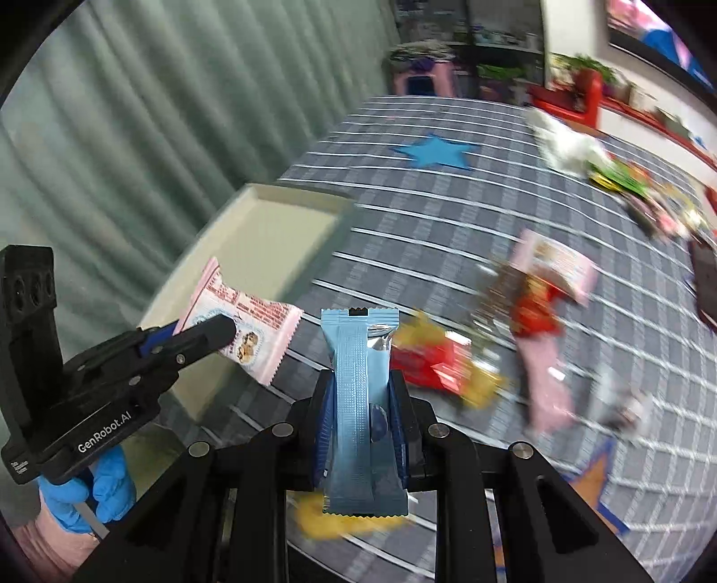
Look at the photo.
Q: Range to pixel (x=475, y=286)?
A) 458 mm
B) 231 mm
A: B
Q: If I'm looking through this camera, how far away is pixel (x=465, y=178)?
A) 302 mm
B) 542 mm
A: A
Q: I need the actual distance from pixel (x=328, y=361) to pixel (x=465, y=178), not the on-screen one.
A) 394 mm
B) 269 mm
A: B
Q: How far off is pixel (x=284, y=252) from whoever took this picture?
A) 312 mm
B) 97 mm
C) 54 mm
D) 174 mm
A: A
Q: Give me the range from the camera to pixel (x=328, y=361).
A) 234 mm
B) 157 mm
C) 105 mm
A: A
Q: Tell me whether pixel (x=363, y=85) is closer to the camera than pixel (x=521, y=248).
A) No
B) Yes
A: A
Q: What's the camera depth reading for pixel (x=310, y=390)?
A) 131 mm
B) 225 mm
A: B
